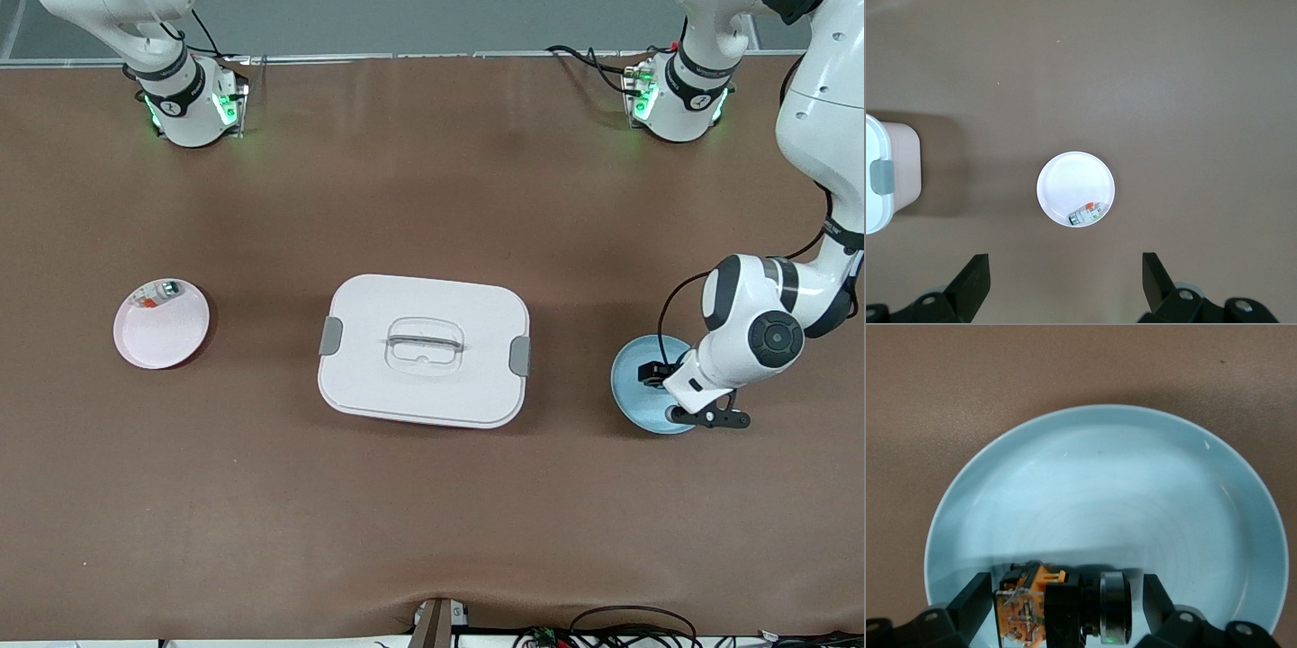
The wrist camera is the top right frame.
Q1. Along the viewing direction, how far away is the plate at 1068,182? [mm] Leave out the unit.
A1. 629

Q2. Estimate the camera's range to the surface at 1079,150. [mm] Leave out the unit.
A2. 622

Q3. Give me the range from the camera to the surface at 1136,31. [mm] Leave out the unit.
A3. 578

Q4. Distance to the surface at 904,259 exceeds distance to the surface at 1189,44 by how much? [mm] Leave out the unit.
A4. 97

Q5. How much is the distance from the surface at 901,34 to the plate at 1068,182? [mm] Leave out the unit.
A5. 516

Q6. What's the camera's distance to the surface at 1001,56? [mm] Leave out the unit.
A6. 595

